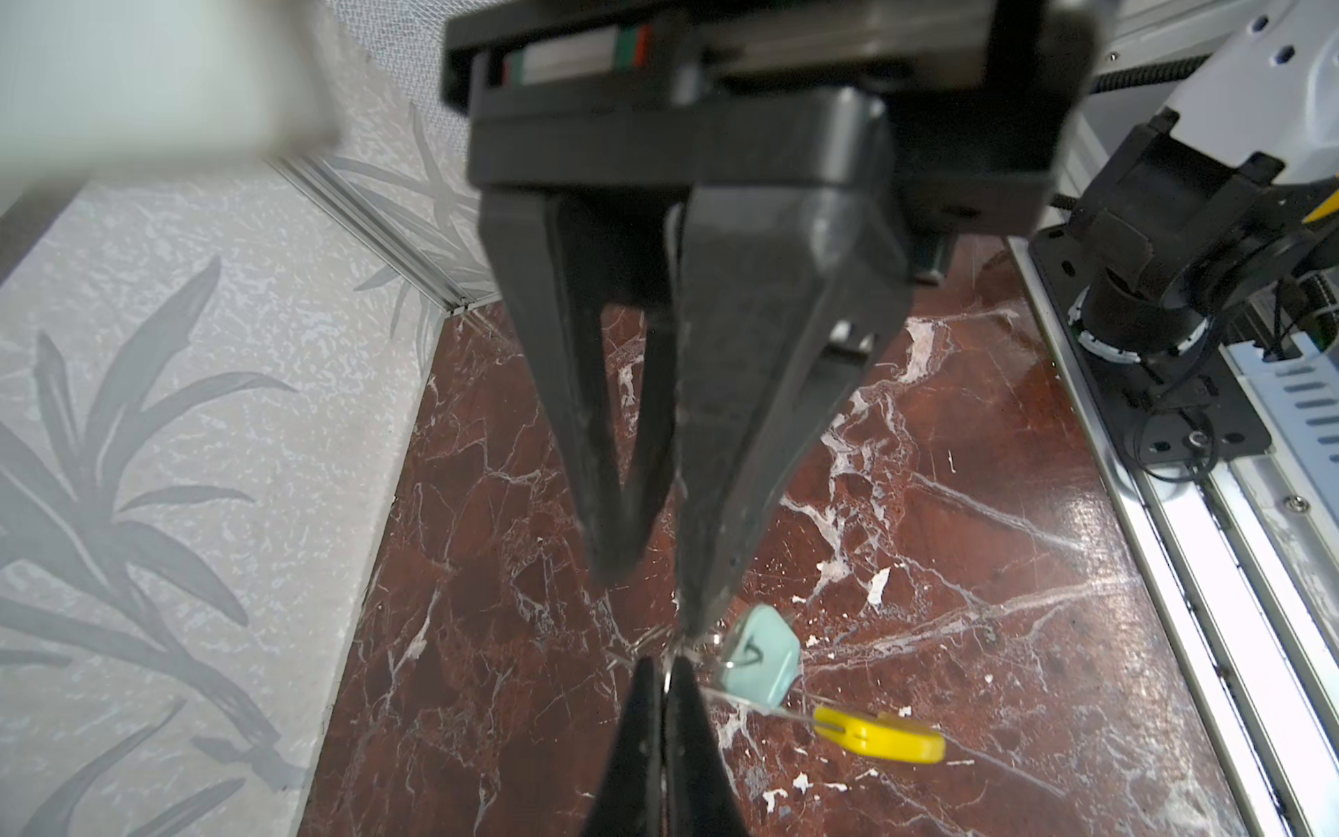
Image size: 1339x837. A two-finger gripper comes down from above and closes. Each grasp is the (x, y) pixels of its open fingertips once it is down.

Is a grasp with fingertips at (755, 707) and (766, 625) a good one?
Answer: No

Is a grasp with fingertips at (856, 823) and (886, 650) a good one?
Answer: Yes

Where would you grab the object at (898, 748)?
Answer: [[875, 785], [879, 686]]

